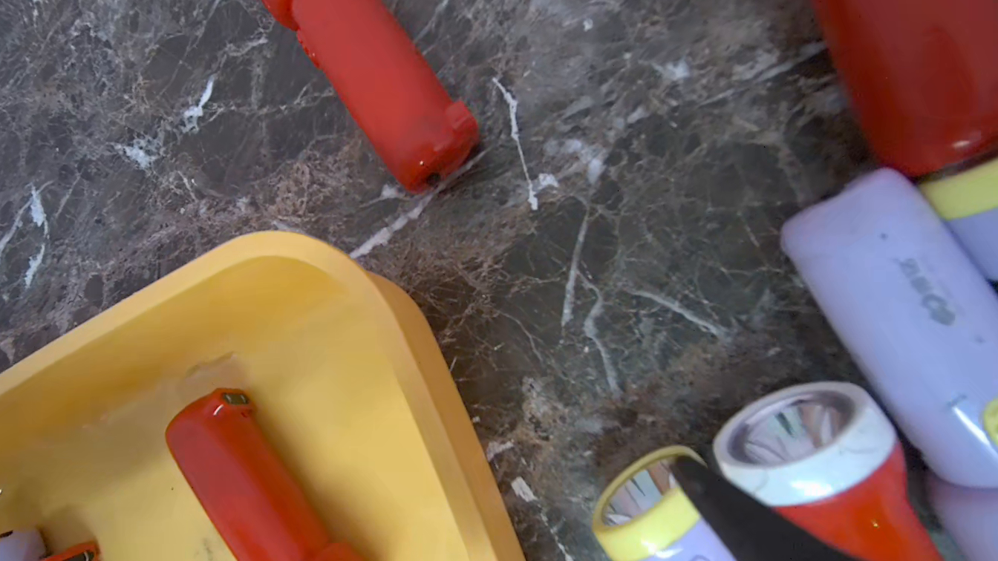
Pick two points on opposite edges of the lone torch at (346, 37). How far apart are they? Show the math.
Real size ≈ 3.6 cm
Edge pixels: (312, 61), (388, 10)
Size in pixels = √((388 − 312)² + (61 − 10)²) = 92 px
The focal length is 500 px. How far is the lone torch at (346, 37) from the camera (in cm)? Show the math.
Depth = focal length × real size ÷ size in pixels = 500 × 3.6 ÷ 92 = 19.6 cm
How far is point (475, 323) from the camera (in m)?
0.214
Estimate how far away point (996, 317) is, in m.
0.144
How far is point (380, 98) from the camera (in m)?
0.192
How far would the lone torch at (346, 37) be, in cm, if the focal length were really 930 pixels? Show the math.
Depth = focal length × real size ÷ size in pixels = 930 × 3.6 ÷ 92 = 36.4 cm
